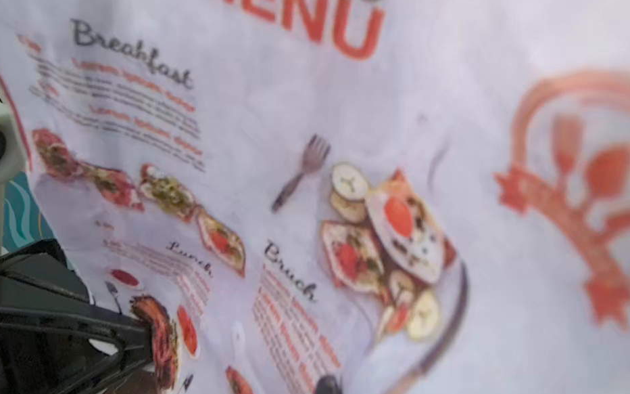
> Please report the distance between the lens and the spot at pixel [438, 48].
65 mm
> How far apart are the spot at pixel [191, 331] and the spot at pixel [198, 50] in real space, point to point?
106 mm
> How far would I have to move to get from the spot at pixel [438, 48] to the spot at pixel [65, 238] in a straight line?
150 mm
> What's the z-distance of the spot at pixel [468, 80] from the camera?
63 mm
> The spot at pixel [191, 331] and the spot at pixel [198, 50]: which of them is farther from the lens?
the spot at pixel [191, 331]
